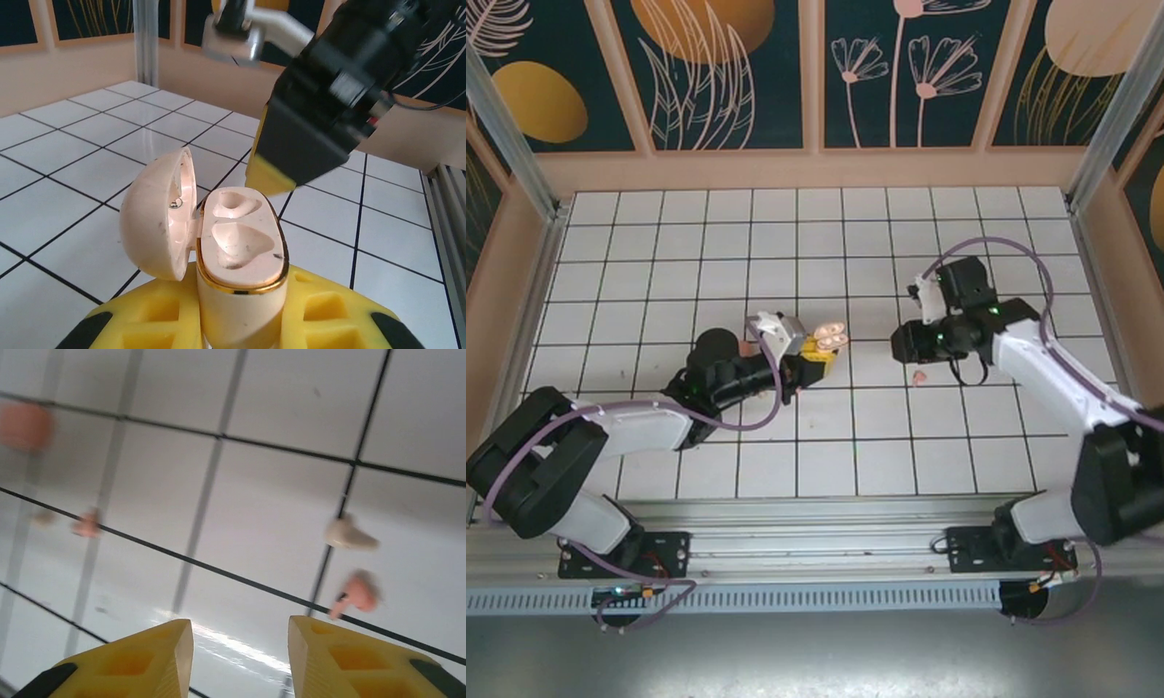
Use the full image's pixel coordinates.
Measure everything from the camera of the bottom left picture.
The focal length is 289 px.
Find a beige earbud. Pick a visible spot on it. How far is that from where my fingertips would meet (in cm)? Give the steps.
Where the fingertips would meet: at (239, 632), depth ≈ 9.3 cm
Beige earbud: at (349, 534), depth ≈ 18.8 cm
Ahead = object depth - fingertip depth = 18.8 - 9.3 = 9.5 cm
Right of the fingertips ≈ 7.5 cm
Down from the fingertips ≈ -2.9 cm
Distance = √(ahead² + right² + down²) = √(9.5² + 7.5² + (-2.9)²) = 12.4 cm
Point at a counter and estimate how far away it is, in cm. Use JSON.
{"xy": [292, 407], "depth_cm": 20.2}
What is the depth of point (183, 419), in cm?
23.2
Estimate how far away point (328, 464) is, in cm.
19.3
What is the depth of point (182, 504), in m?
0.233
